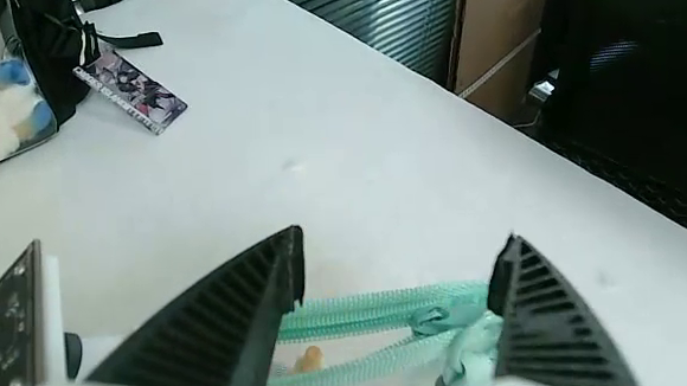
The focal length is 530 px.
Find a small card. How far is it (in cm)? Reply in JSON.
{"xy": [113, 76], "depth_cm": 51.7}
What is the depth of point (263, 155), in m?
0.501
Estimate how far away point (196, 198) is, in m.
0.461
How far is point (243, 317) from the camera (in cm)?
9.9
